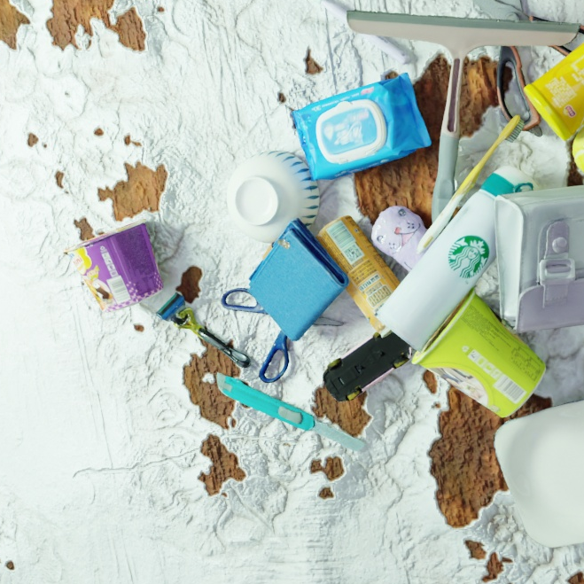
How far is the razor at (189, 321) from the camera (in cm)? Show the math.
Edges: (171, 296), (246, 367)
True size across the line of sight ≈ 13.8 cm
Size in pixels = √((246 - 171)² + (367 - 296)²) = 103 px
Focal length ≈ 810 px
Depth = focal length · true size / size in pixels = 810 · 13.8 / 103 = 108.5 cm
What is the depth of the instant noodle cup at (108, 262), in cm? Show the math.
Edges: (82, 281), (155, 256)
True size across the line of sight ≈ 10.1 cm
Size in pixels = √((155 - 82)² + (281 - 256)²) = 77 px
Depth = focal length · true size / size in pixels = 810 · 10.1 / 77 = 106.2 cm
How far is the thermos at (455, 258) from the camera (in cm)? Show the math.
Edges: (525, 174), (396, 335)
True size across the line of sight ≈ 22.8 cm
Size in pixels = √((525 - 396)² + (335 - 174)²) = 206 px
Depth = focal length · true size / size in pixels = 810 · 22.8 / 206 = 89.7 cm
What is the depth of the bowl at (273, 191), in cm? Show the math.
Edges: (227, 197), (319, 197)
True size across the line of sight ≈ 11.4 cm
Size in pixels = 319 - 227 = 92 px
Depth = focal length · true size / size in pixels = 810 · 11.4 / 92 = 100.4 cm
